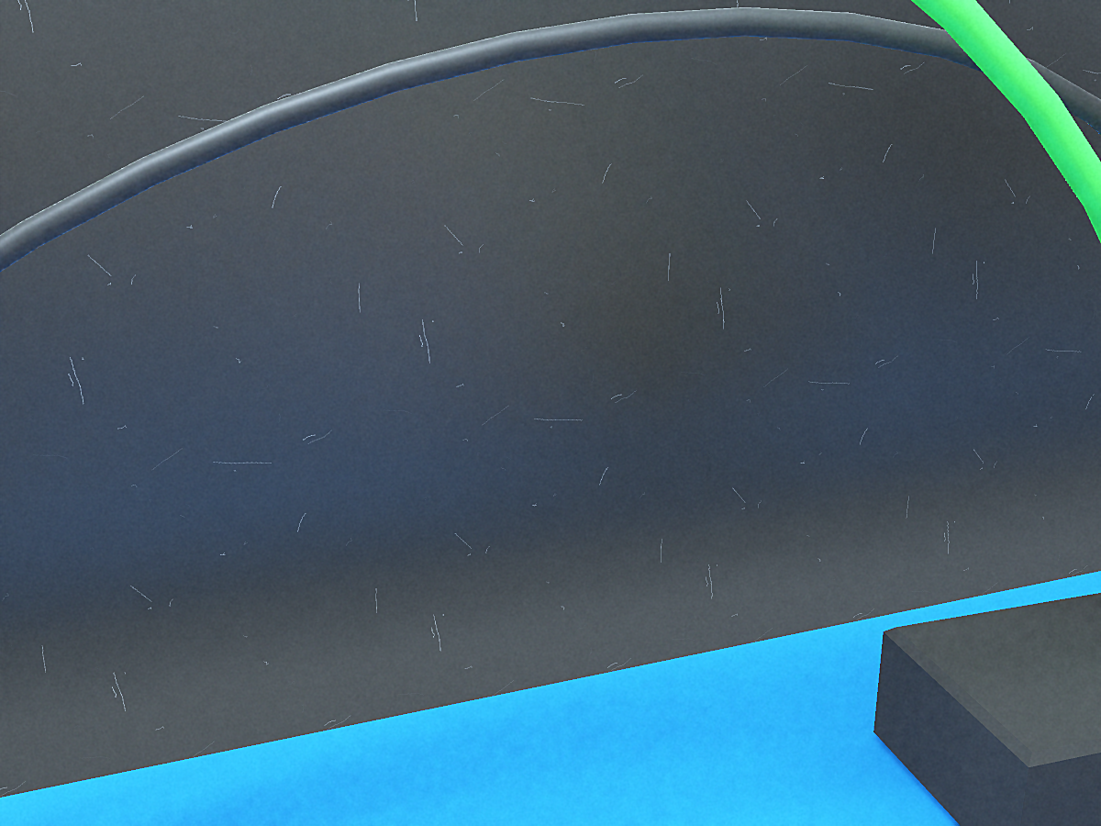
[request] How much more distant than point <403, 63> is point <750, 449>, in metres?
[reply] 0.201 meters.
[request] closer to camera: point <662, 33> or point <857, 667>?
[reply] Point <662, 33>.
[request] Checking: how far is point <369, 99> from my camera right now, in metres?
[reply] 0.225 meters.
[request] What's the distance from my viewpoint to point <905, 733>, in metres?
[reply] 0.319 meters.
[request] What's the 3D distance point <1013, 706> to point <403, 63>, in metres?
[reply] 0.189 meters.
